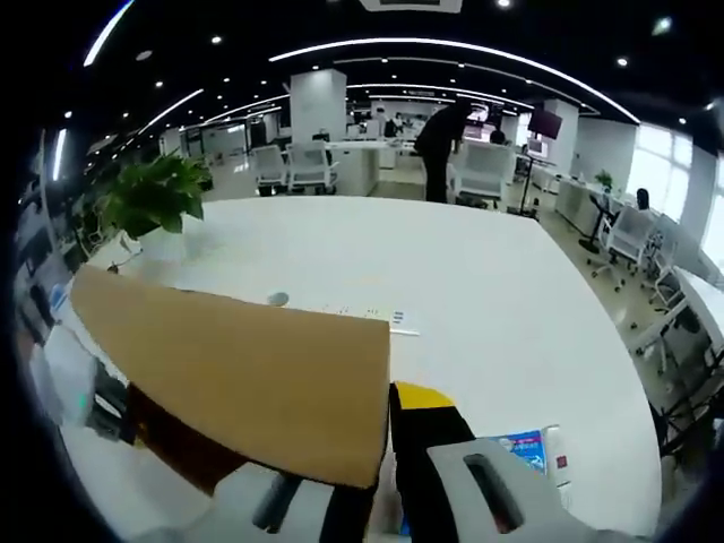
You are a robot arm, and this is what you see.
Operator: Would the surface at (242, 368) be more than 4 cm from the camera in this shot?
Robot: yes
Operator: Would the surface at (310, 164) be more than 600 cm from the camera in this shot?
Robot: no
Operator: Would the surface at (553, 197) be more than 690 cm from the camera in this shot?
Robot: no
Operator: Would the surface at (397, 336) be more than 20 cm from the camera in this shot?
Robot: yes
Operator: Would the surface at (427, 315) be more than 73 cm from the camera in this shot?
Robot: no
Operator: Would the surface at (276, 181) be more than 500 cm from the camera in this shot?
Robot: no
